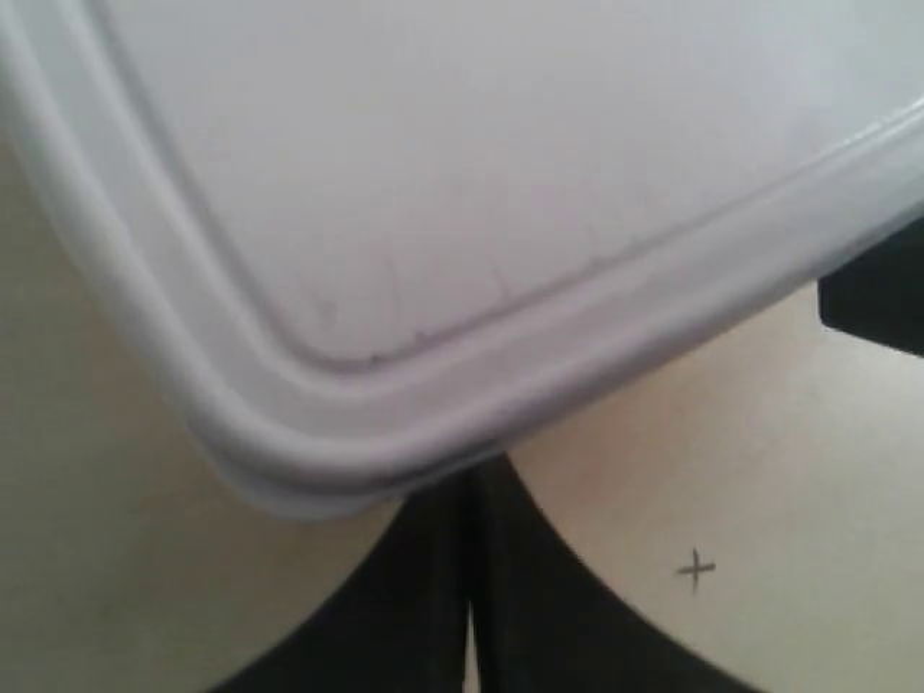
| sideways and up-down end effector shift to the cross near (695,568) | 0.053m to the right, then 0.042m down. |
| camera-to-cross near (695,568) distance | 0.167m. |
